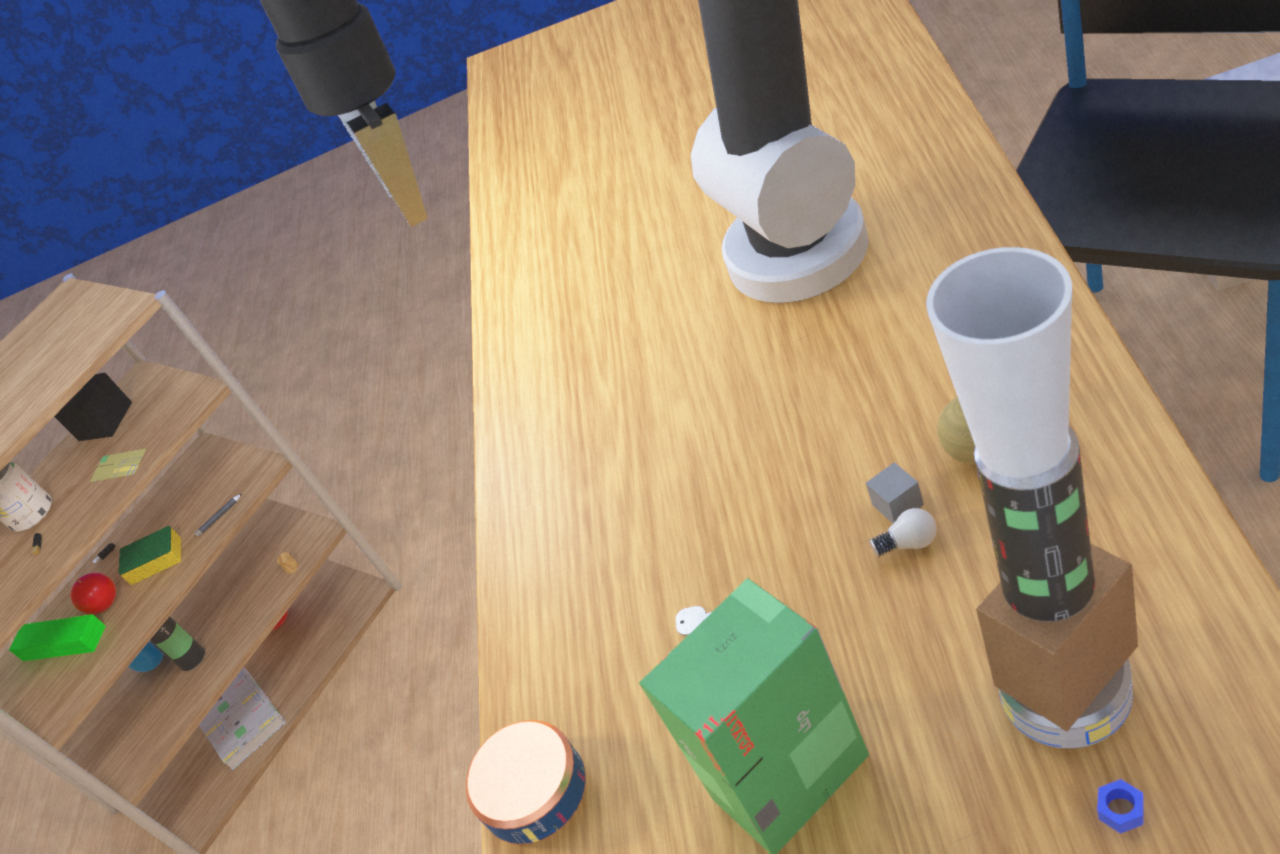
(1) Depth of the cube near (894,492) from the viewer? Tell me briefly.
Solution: I'd estimate 36.9 inches.
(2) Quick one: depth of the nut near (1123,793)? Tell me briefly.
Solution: About 29.5 inches.
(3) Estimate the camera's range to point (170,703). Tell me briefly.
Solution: Maybe 81.7 inches.
